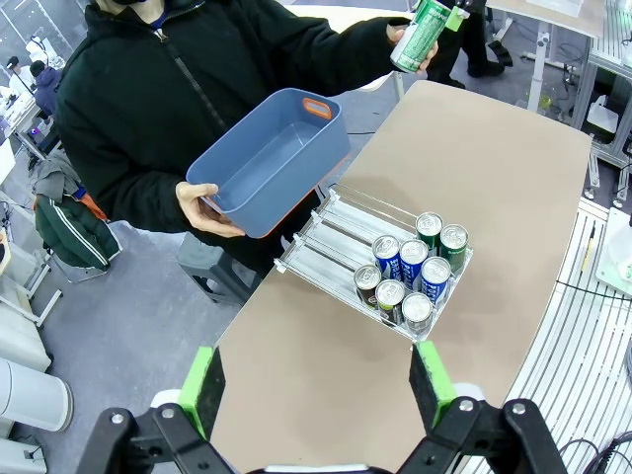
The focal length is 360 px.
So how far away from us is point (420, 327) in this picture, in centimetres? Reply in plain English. Point (420, 327) has a depth from the camera of 61 cm.
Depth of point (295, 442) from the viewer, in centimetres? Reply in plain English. In camera coordinates, point (295, 442) has a depth of 63 cm.
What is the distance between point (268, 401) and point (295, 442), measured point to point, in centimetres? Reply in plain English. Going straight from point (268, 401) to point (295, 442) covers 11 cm.
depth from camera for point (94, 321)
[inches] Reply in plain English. The distance from the camera to point (94, 321) is 81 in.
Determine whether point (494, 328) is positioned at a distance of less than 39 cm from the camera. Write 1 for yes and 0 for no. 0
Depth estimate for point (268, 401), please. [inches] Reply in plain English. From the lens, point (268, 401) is about 27 in away.
